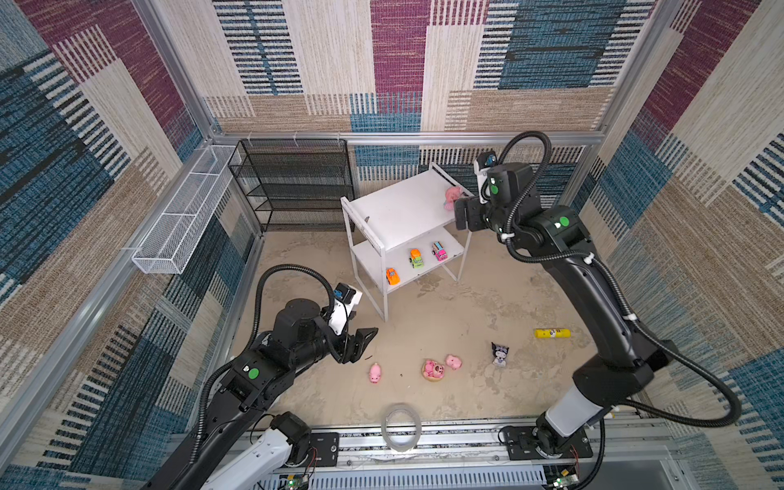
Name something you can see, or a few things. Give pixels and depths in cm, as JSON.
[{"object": "orange toy car", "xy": [393, 277], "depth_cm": 84.5}, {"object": "pink bear donut toy", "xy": [433, 371], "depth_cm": 83.7}, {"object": "pink toy truck", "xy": [439, 253], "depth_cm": 89.9}, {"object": "green toy car", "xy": [415, 258], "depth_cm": 88.4}, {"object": "clear tape roll", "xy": [397, 447], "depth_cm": 72.5}, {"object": "black wire rack", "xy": [290, 184], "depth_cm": 112.0}]
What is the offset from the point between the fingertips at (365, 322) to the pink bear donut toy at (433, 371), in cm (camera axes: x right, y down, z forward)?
16.9, 16.5, 14.9
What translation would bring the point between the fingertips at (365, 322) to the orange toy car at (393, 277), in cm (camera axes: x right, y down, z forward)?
6.1, -8.7, 15.7
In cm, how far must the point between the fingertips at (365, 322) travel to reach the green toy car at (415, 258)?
27.0
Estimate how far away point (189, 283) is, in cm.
85.4
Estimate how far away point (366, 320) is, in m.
0.99
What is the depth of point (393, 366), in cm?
86.8
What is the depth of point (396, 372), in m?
0.86
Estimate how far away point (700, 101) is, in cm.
66.4
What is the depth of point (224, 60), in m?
0.80
